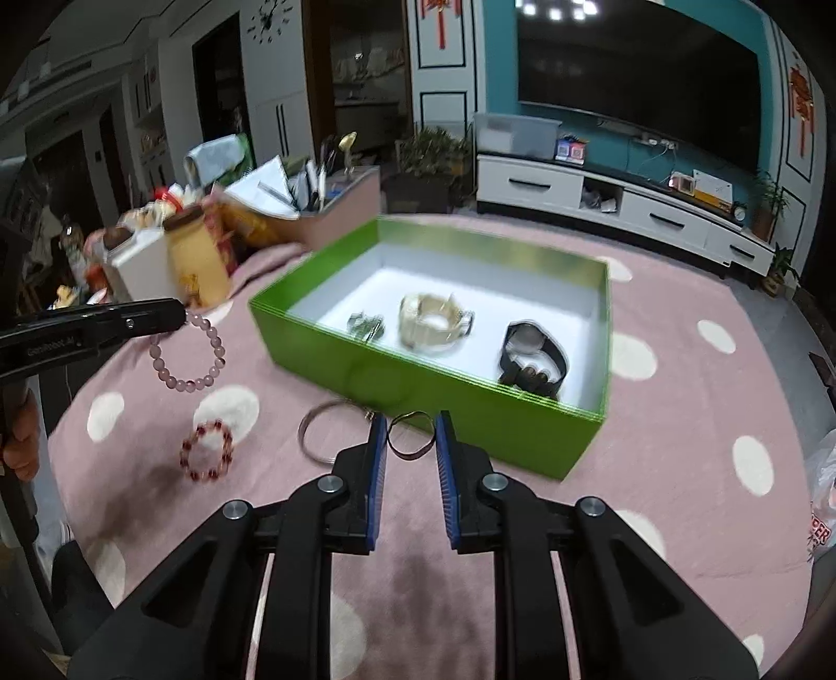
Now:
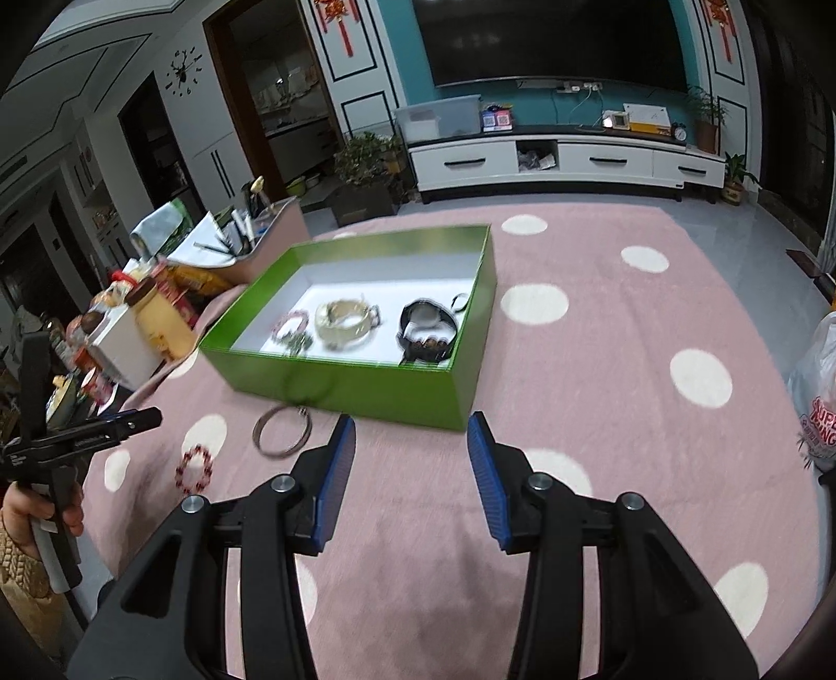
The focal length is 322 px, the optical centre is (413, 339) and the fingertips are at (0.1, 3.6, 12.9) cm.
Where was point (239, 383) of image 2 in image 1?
[284, 358]
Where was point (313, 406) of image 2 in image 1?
[382, 411]
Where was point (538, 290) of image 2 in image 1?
[628, 341]
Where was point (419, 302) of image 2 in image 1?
[525, 324]
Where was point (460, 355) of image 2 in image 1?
[588, 401]
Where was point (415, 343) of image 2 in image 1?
[524, 370]
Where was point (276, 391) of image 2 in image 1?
[334, 380]
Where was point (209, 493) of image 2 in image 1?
[229, 487]
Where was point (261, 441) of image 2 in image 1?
[307, 439]
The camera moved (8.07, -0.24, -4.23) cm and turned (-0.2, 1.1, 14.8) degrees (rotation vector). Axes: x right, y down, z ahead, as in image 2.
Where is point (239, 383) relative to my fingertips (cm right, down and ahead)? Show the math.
Same point in image 1: (284, 358)
Lens distortion: too large to triangulate
Depth ≈ 31.0 cm
Right of the camera ≈ -18.9 cm
Down from the camera ≈ 4.8 cm
Offset = (right, down, depth) − fingertips = (-18.9, 4.8, 31.0) − (0.1, 3.6, 12.9) = (-19.0, 1.2, 18.1) cm
Would closing now pinch that exact spot? no
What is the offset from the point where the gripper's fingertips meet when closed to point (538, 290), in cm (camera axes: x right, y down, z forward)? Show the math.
Same point in image 1: (628, 341)
Lens distortion: too large to triangulate
Depth ≈ 33.7 cm
Right of the camera ≈ 13.9 cm
Down from the camera ≈ -5.5 cm
Offset = (right, down, depth) − fingertips = (13.9, -5.5, 33.7) − (0.1, 3.6, 12.9) = (13.8, -9.1, 20.8) cm
Would closing now pinch that exact spot? no
